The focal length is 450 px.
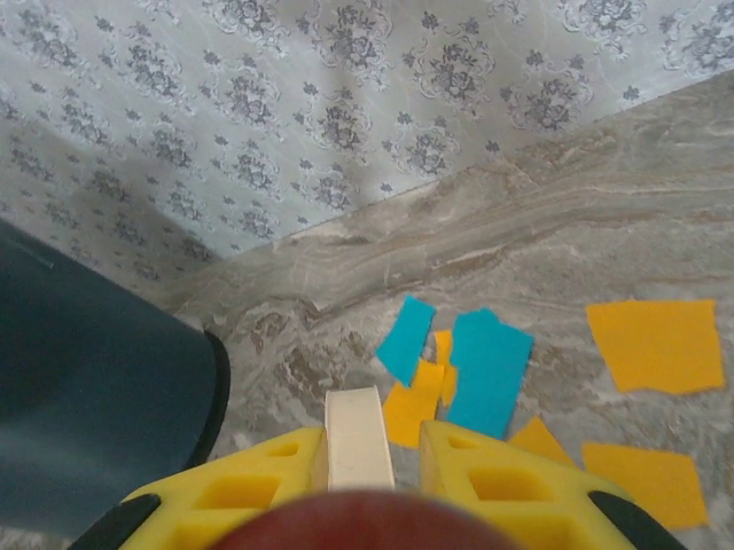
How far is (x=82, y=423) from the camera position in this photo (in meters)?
0.34

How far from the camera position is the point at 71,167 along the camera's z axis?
50.5 cm

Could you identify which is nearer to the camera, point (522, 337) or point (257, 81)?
point (522, 337)

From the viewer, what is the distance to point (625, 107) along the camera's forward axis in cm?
36.9

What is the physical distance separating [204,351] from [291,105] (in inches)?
10.34

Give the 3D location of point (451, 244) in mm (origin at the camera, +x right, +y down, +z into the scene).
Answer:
(73, -27, 397)

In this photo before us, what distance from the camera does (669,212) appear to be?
30.1 centimetres

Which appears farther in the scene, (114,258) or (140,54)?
(114,258)

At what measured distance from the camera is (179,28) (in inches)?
14.19

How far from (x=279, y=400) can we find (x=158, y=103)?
30.2cm

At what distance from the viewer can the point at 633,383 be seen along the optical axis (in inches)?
10.09

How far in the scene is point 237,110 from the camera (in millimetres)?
419

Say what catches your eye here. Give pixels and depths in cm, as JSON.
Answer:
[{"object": "brush", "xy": [357, 441], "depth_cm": 15.6}, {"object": "teal scrap", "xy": [487, 367], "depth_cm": 31.2}, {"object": "orange scrap", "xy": [653, 344], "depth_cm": 26.2}, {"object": "bin", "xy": [92, 425], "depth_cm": 35.1}]

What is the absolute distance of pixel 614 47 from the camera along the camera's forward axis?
334 mm

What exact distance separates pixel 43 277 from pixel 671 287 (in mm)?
449

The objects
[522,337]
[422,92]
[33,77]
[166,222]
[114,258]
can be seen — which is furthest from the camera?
[114,258]

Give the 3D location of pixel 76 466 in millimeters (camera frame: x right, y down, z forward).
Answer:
(-229, 150, 347)

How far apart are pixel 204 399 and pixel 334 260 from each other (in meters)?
0.19
